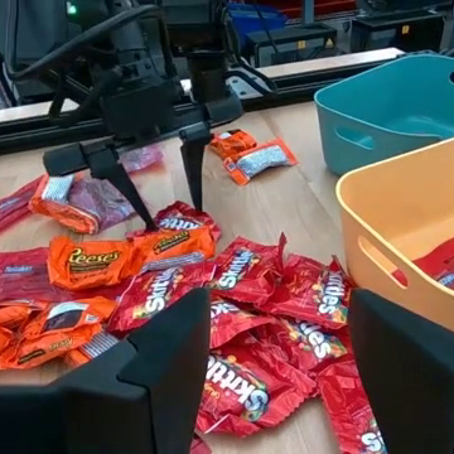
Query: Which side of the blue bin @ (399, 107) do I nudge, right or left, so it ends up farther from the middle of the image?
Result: left
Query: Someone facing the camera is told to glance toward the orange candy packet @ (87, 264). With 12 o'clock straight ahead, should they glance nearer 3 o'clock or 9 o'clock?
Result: 3 o'clock
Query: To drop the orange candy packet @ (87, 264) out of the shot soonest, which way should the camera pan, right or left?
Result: right
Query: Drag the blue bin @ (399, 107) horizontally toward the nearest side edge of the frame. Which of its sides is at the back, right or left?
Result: left
